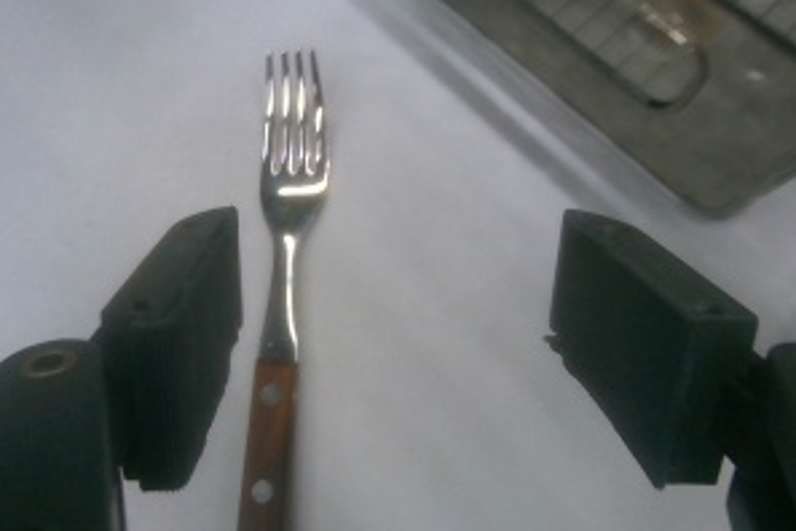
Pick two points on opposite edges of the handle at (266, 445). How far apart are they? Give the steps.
Real span ≈ 1.3 cm
Edges: (248, 444), (291, 448)
Span in pixels = √((291 - 248)² + (448 - 444)²) = 43 px
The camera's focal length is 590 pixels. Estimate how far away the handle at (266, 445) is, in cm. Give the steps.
Distance from the camera = focal length · real span / span in pixels = 590 · 1.3 / 43 = 17.8 cm
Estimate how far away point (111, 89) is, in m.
0.230
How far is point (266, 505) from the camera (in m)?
0.168
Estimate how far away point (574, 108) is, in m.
0.202
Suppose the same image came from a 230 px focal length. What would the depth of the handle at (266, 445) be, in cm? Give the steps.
Distance from the camera = focal length · real span / span in pixels = 230 · 1.3 / 43 = 7.0 cm
